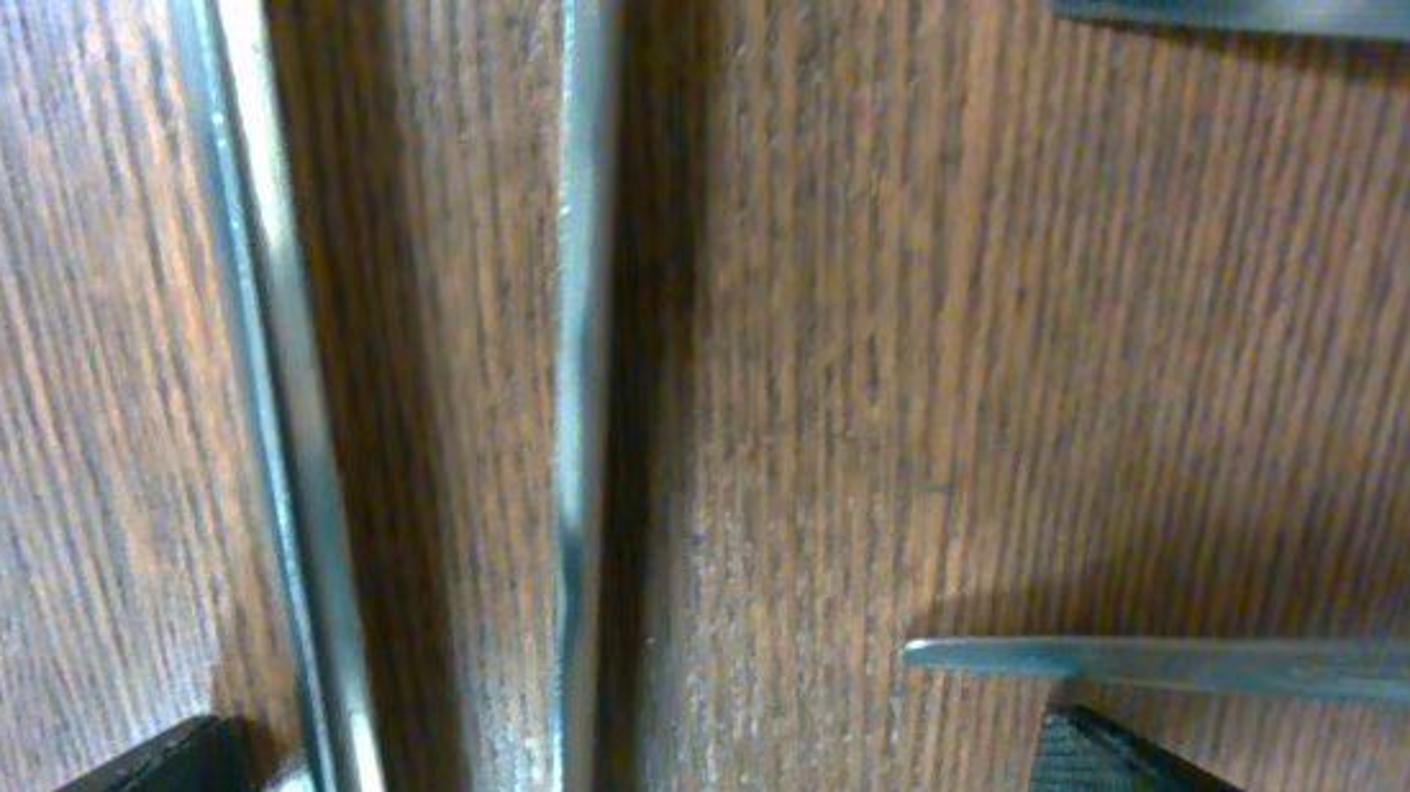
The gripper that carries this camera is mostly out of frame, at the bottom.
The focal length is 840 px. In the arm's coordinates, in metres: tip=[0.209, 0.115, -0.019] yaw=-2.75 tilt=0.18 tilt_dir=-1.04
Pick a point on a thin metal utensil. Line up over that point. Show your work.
Thin metal utensil: pixel (1362, 670)
Spot straight below the gripper: (636, 756)
Error right in the image ≈ 0.081 m
Error up in the image ≈ 0.011 m
Image right, in the arm's axes = (cos(yaw), sin(yaw)) = (cos(-2.75), sin(-2.75)) = (-0.924, -0.382)
Image up, in the arm's axes = (-sin(yaw), cos(yaw)) = (0.382, -0.924)
Move = error right * image right + error up * image up = 0.081 * (-0.924, -0.382) + 0.011 * (0.382, -0.924) = (-0.071, -0.041) m
New position = tip + move = (0.209, 0.115) + (-0.071, -0.041) = (0.138, 0.074) m
Distance to move = sqrt((-0.071)^2 + (-0.041)^2) = 0.082 m
Already lined up (within 0.02 m)? 0.082 >= 0.02, so no
